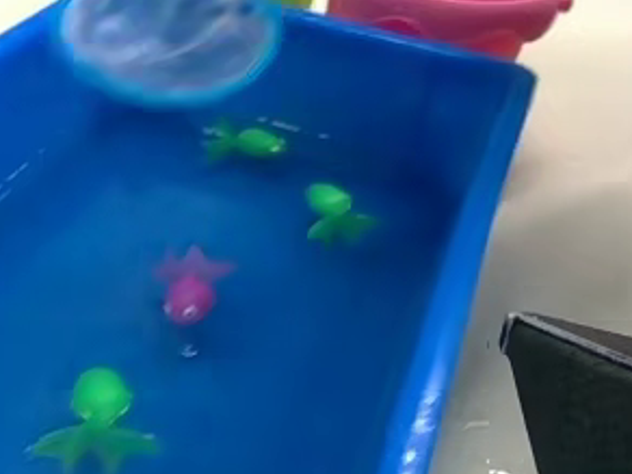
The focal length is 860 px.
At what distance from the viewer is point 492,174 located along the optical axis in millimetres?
287

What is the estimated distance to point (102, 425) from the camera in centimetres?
24.3

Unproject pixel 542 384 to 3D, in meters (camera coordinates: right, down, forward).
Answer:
(0.024, 0.016, 0.096)

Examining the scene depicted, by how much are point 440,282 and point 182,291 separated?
0.326 feet

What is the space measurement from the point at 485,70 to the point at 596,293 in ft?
0.349

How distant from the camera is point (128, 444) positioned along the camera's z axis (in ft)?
0.791

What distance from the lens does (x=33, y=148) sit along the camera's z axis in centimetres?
35.0

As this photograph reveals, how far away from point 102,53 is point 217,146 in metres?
0.118

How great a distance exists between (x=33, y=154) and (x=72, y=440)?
0.509 feet

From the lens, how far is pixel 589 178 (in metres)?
0.452

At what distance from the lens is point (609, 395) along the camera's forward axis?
82mm

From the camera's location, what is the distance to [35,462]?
0.756ft

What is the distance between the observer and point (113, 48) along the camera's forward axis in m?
0.285

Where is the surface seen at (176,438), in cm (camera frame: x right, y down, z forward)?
(-4.2, 5.9, 24.7)

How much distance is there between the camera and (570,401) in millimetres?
89

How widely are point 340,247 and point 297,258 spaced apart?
0.076 feet

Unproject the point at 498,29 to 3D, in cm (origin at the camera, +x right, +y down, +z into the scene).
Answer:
(8.0, -9.3, 40.3)

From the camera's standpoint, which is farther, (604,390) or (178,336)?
(178,336)

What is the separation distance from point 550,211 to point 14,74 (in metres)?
0.249
